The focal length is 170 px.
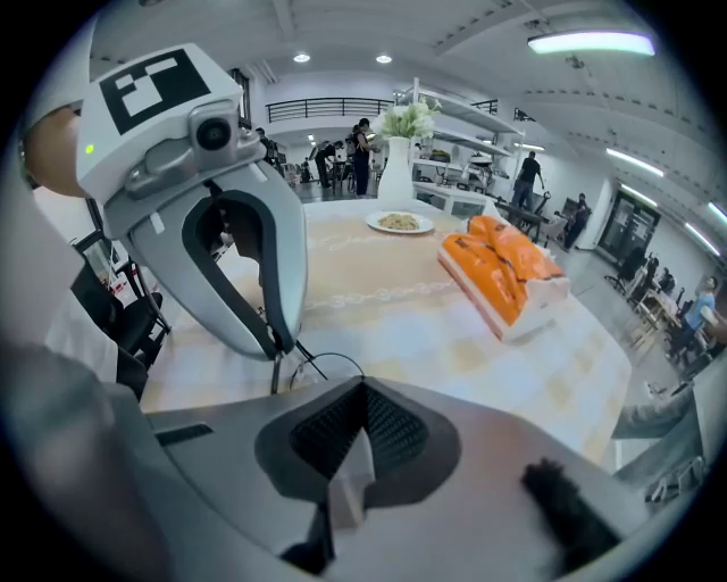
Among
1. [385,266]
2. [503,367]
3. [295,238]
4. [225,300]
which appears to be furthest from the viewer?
[385,266]

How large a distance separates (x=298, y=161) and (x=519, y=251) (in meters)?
5.766

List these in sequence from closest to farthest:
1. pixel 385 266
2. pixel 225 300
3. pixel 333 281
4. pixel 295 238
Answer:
pixel 225 300 → pixel 295 238 → pixel 333 281 → pixel 385 266

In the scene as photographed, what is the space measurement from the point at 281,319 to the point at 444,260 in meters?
0.228

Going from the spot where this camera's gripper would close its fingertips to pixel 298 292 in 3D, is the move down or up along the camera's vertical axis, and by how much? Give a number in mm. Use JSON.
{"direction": "up", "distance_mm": 53}

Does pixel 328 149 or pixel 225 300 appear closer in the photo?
pixel 225 300

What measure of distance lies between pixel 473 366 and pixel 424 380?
0.153ft

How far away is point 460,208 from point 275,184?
3.321 meters

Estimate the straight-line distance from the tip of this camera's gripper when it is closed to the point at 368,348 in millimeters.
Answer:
36

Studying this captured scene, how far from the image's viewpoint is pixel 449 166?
1.805m

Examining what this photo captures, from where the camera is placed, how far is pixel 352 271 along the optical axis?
22.9cm

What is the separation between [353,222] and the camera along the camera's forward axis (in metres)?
0.392

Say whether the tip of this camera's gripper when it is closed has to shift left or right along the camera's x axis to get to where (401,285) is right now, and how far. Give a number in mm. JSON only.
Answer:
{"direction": "right", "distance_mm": 49}

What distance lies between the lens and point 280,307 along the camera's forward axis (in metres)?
0.080

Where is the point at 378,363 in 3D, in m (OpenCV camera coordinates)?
(0.009, 0.057, 0.130)

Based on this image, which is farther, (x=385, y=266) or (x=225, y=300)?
(x=385, y=266)

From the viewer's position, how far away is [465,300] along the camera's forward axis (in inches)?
7.28

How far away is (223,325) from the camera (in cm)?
6.4

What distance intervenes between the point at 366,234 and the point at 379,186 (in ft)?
0.794

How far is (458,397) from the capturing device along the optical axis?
0.106 meters

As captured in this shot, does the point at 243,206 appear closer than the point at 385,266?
Yes

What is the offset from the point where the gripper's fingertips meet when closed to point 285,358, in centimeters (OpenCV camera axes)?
(-6.2, 0.3, 2.4)

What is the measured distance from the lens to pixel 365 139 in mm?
2303

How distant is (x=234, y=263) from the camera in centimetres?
24.9

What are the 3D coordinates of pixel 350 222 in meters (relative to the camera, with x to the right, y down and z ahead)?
(-0.040, -0.170, 0.392)

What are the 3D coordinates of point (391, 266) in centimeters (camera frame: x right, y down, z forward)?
(3.5, -3.7, 24.0)

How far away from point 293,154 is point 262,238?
580.3cm
